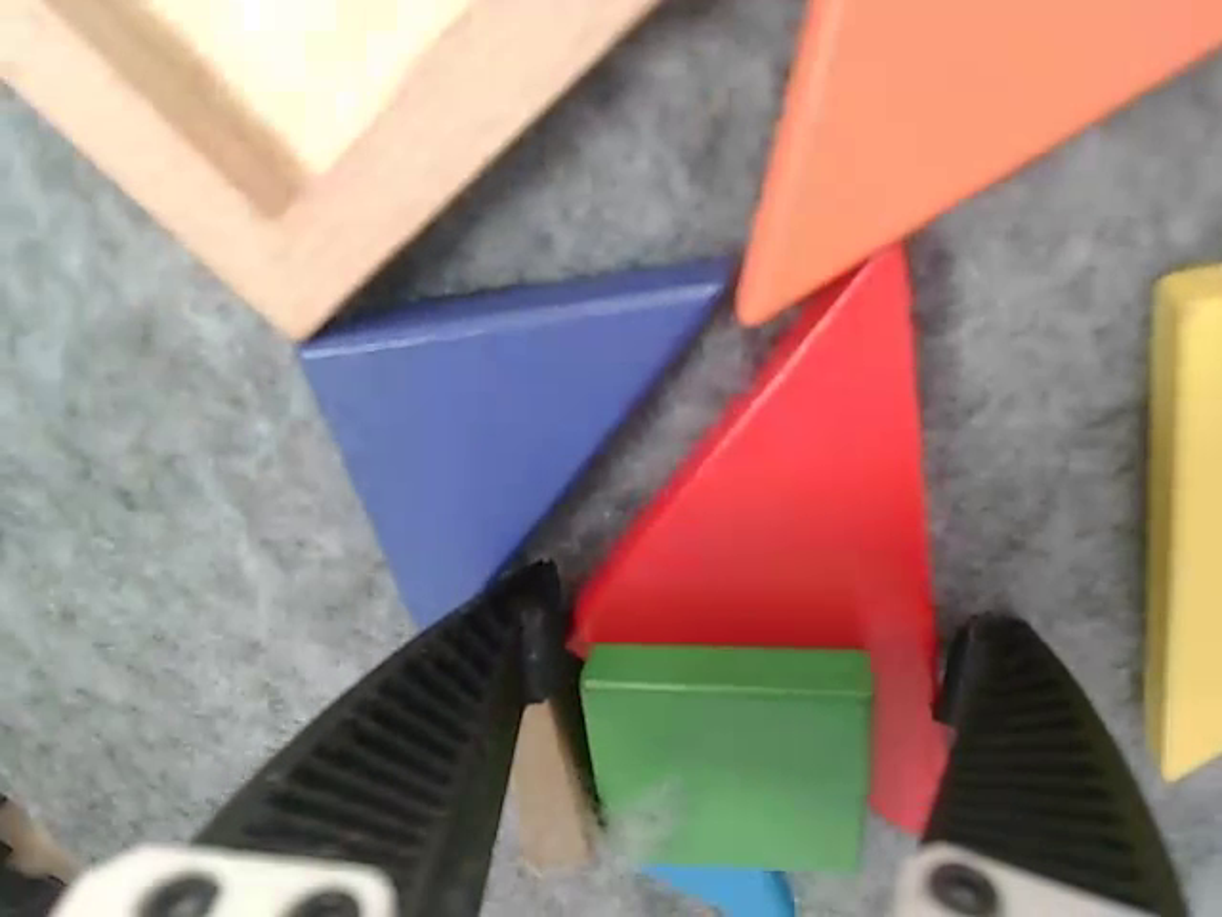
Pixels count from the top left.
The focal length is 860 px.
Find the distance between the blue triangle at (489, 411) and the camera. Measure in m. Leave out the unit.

0.10

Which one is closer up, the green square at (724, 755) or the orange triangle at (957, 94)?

orange triangle

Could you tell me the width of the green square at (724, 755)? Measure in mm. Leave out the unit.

37

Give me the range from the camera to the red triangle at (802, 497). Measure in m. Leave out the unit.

0.10

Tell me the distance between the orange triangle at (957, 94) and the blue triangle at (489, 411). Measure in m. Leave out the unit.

0.06

